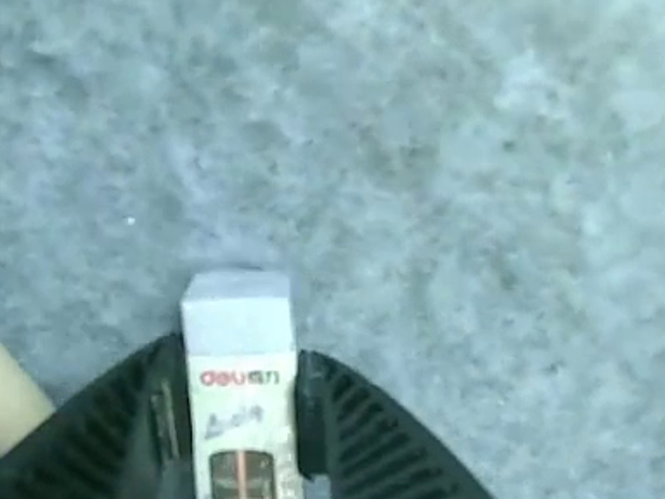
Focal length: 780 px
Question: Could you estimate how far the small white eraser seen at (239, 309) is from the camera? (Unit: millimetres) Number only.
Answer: 108

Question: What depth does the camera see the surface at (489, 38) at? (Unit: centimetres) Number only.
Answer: 11.9

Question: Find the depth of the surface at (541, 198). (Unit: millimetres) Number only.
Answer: 127

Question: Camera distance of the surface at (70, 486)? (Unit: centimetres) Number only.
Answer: 9.1

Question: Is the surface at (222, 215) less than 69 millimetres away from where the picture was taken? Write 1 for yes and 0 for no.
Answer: 0

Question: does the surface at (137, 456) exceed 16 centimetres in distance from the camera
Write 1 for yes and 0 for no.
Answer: 0

